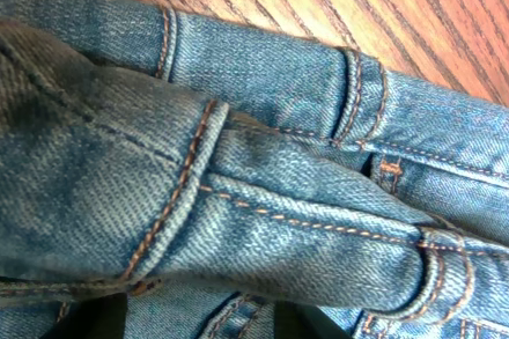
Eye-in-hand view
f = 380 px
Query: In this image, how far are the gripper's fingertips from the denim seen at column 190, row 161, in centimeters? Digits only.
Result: 3.9
